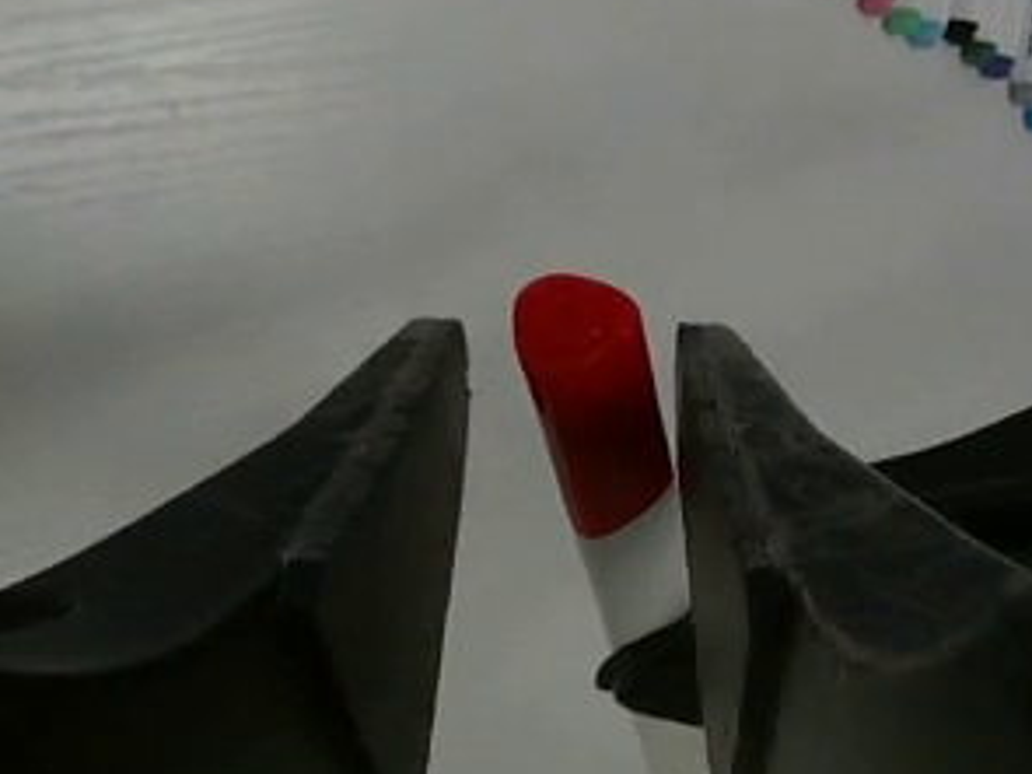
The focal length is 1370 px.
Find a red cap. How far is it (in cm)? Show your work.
Pixel: (578, 330)
Edges: (541, 417), (651, 382)
Size in the image = √((651 − 541)² + (417 − 382)²) = 115 px
Actual size ≈ 1.2 cm
Distance = focal length × actual size ÷ size in the image = 1370 × 1.2 ÷ 115 = 14.3 cm
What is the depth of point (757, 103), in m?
0.44
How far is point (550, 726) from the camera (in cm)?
36.8
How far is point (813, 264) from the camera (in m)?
0.45
